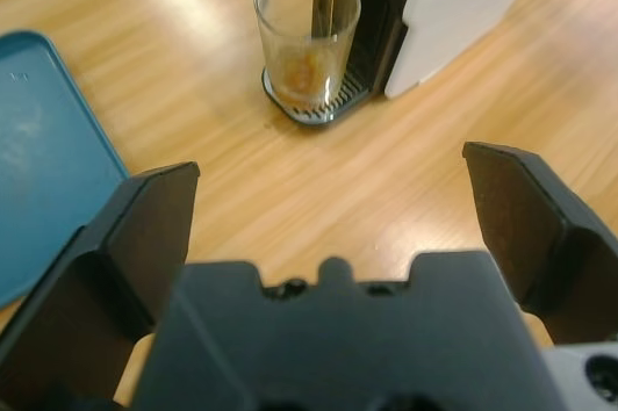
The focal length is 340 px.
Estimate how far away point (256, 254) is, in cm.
27.9
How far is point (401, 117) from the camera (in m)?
0.34
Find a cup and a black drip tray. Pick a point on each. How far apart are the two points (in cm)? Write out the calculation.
Cup: at (307, 6), depth ≈ 28.4 cm
Black drip tray: at (356, 91), depth ≈ 31.4 cm
Offset across the image ≈ 7.5 cm
Depth offset = 31.4 - 28.4 = 3.0 cm
Straight-line distance = √(offset across the image² + depth offset²) = √(7.5² + 3.0²) = 8.1 cm
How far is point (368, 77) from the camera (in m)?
0.31
